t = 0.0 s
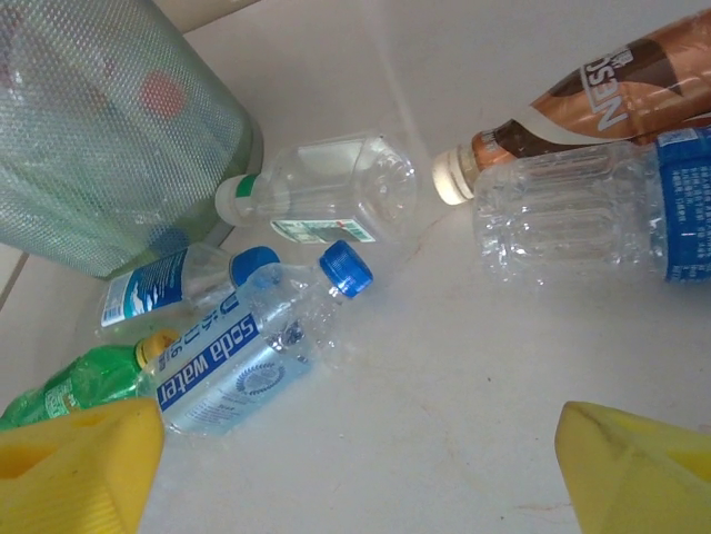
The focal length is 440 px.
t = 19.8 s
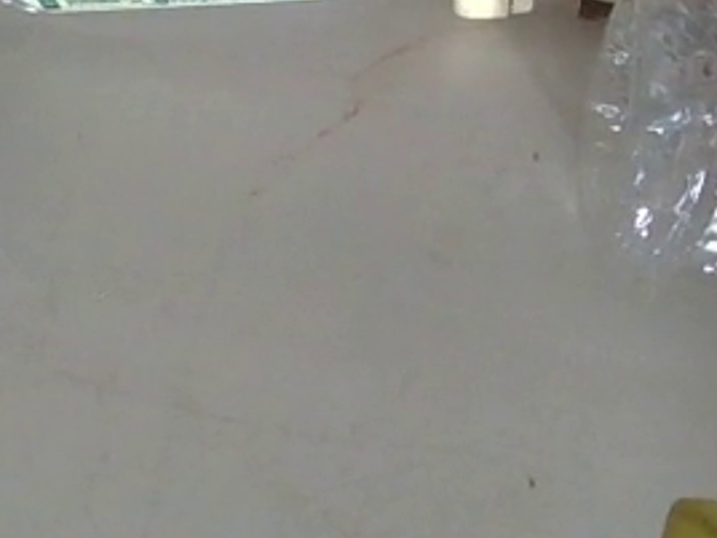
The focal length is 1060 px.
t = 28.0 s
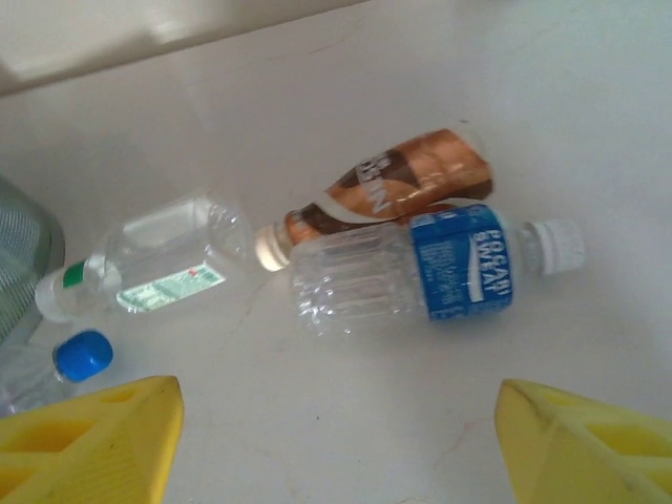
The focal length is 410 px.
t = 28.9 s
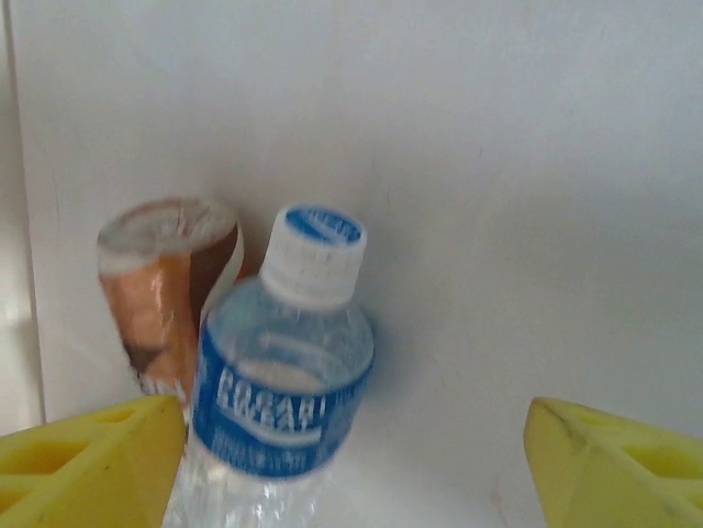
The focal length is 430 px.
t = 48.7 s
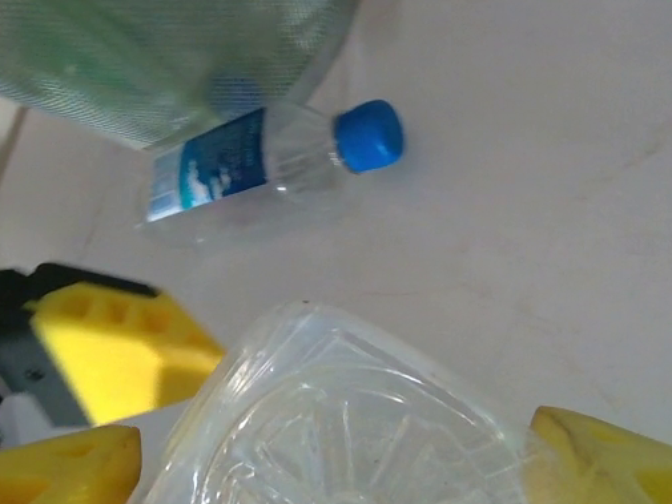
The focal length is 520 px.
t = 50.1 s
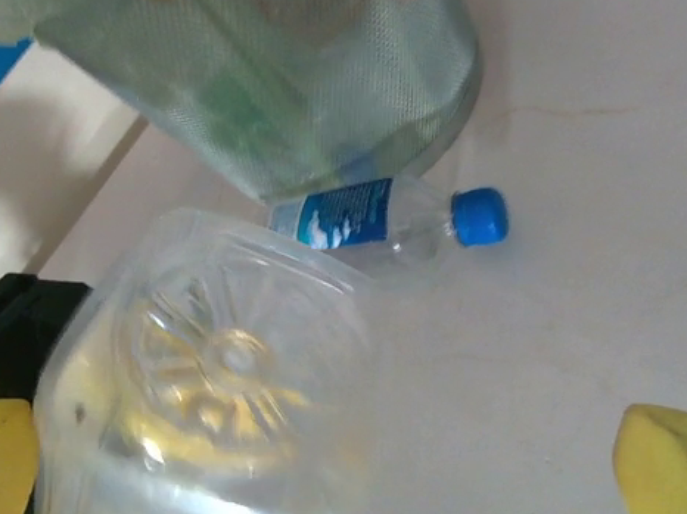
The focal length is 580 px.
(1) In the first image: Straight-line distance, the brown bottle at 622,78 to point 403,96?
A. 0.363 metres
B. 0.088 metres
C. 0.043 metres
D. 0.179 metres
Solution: D
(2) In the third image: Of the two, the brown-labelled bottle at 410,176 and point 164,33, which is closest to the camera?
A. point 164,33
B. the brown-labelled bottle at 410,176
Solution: B
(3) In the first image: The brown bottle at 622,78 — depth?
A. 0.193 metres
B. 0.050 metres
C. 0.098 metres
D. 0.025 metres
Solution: A
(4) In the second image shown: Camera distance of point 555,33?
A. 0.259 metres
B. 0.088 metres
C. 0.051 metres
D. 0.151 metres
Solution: A
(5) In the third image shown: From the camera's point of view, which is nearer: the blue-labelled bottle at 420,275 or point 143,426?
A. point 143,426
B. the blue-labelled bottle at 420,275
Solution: A
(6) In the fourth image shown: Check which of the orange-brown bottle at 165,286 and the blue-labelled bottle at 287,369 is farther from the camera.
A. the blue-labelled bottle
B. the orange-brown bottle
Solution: B
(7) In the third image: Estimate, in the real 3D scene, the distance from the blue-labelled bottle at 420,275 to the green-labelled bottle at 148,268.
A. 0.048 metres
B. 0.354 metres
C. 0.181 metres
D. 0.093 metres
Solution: C
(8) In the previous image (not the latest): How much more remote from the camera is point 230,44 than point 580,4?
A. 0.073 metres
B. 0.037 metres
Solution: B
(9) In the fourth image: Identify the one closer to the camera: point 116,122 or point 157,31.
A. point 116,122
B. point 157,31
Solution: B
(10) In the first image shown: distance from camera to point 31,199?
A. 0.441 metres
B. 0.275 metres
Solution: B
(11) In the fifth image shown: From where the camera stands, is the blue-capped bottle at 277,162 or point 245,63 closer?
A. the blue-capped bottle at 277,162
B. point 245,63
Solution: A
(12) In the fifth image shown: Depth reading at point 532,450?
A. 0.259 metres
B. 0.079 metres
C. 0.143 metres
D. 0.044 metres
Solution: B
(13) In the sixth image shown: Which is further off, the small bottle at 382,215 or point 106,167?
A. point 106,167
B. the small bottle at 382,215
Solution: A
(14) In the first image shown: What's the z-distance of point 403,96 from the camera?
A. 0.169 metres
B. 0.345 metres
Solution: B
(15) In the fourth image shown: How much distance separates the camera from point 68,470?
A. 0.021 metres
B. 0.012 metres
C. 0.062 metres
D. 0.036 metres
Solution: C
